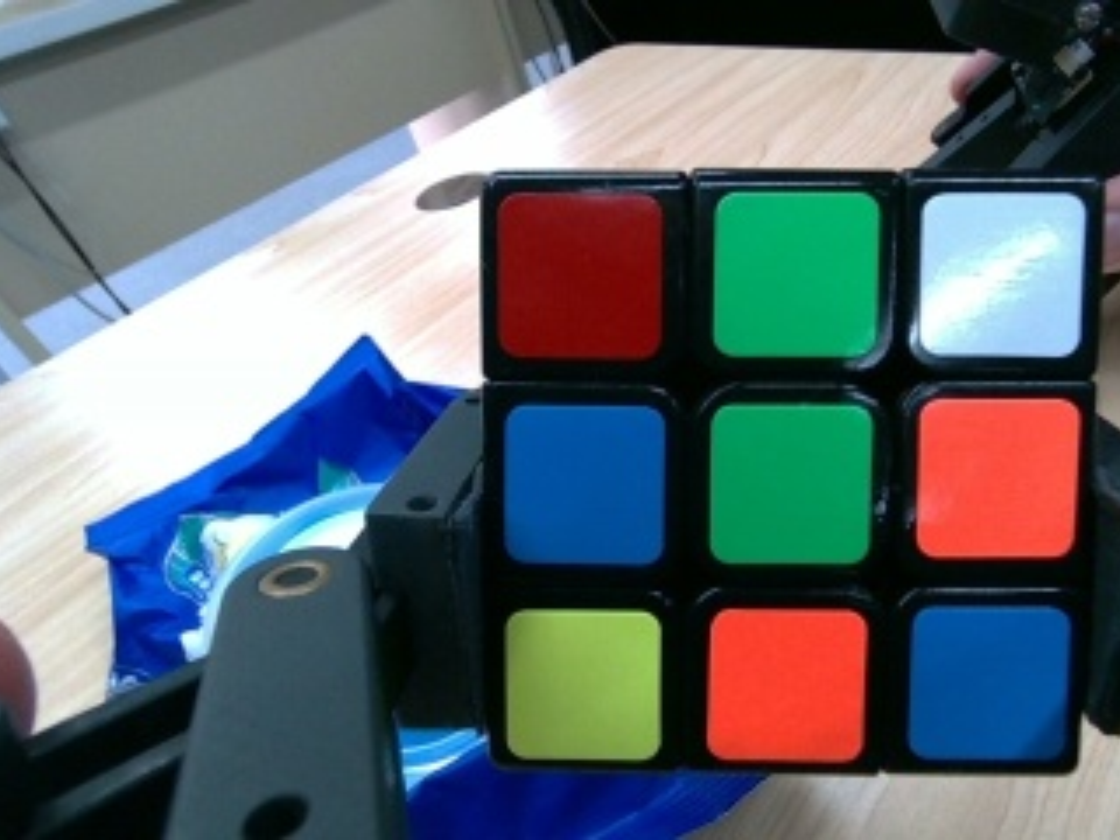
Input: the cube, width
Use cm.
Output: approximately 6.2 centimeters
